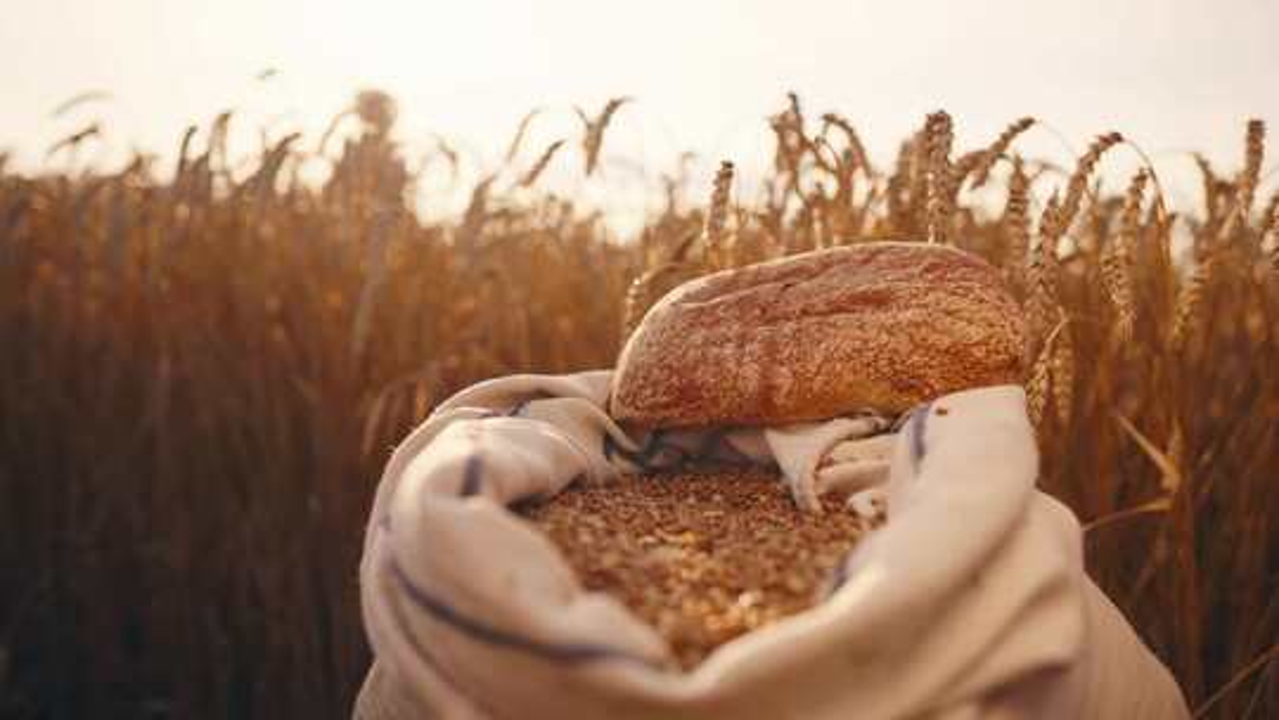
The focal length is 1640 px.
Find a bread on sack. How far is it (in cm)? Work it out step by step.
Location: (823, 337)
Endpoints: (614, 375), (1017, 309)
Span in the image = √((1017 − 614)² + (375 − 309)²) = 408 px
True span ≈ 25.0 cm
Distance from the camera = focal length × true span ÷ span in the image = 1640 × 25.0 ÷ 408 = 100.5 cm
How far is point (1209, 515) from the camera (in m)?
1.259
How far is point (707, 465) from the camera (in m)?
1.075
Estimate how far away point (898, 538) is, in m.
0.795
